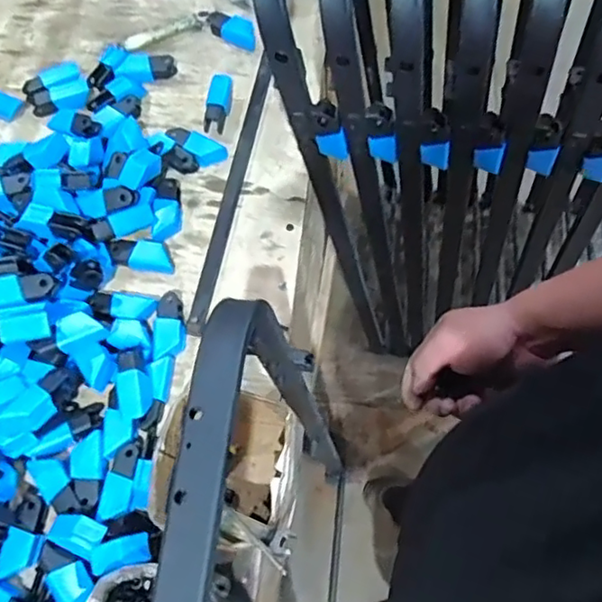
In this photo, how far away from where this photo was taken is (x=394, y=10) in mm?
596

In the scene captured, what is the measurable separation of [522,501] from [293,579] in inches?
43.65

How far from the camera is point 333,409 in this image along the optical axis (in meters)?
1.429

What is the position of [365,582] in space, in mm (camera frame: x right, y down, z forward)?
(139, 605, 1310)

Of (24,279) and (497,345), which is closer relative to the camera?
(497,345)

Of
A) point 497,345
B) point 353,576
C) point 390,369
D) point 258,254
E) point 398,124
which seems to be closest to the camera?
point 497,345

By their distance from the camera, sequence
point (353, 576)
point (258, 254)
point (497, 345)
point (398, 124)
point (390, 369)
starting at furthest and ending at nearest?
point (390, 369)
point (353, 576)
point (258, 254)
point (398, 124)
point (497, 345)

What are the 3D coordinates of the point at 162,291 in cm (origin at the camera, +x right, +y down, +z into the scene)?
(-17.5, -1.2, 77.0)

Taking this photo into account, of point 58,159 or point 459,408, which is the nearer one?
point 459,408

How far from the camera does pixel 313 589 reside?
1.298 metres

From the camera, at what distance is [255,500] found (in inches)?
26.04

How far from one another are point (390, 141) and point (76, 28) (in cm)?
59.0

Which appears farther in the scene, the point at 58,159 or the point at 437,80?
the point at 58,159

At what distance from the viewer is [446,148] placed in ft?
2.345

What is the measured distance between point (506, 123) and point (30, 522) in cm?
67.4

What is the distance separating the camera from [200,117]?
87.8 cm

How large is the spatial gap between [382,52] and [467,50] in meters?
0.084

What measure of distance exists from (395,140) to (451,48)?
0.437 feet

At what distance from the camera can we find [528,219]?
1644mm

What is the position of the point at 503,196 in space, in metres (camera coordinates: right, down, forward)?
(0.513, -0.264, 1.545)

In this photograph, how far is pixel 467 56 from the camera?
60.8cm

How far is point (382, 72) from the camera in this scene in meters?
0.637

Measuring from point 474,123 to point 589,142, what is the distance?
0.127m
